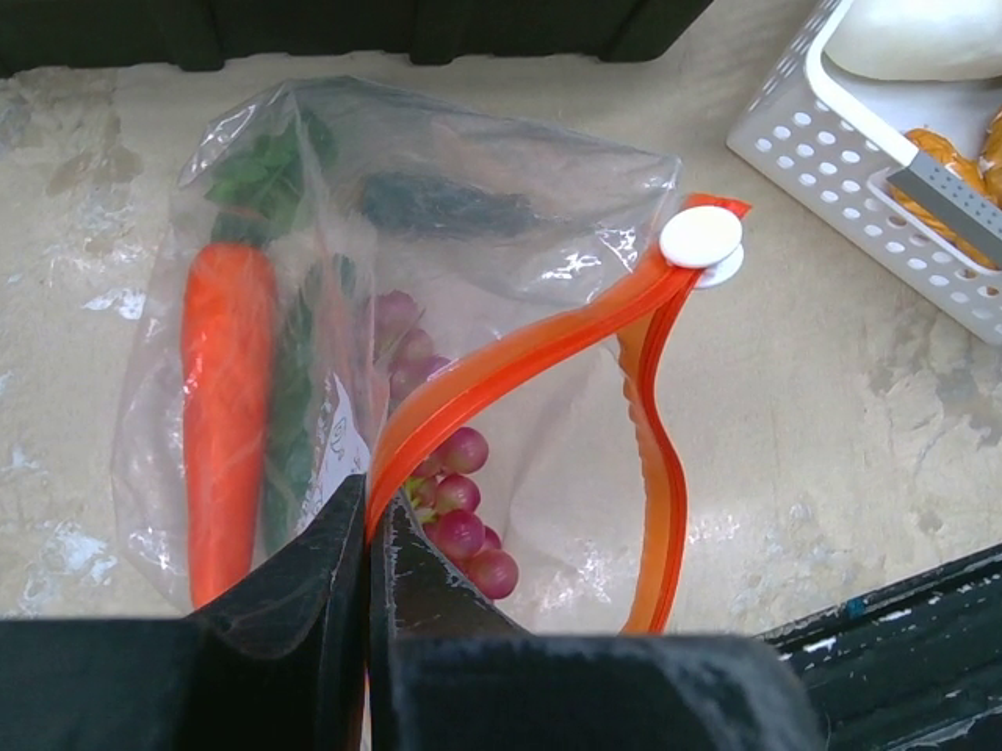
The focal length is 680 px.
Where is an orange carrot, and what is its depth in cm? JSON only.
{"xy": [227, 324], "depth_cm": 30.0}
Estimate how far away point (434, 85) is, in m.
0.359
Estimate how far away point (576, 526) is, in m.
0.346
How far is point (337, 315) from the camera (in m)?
0.325
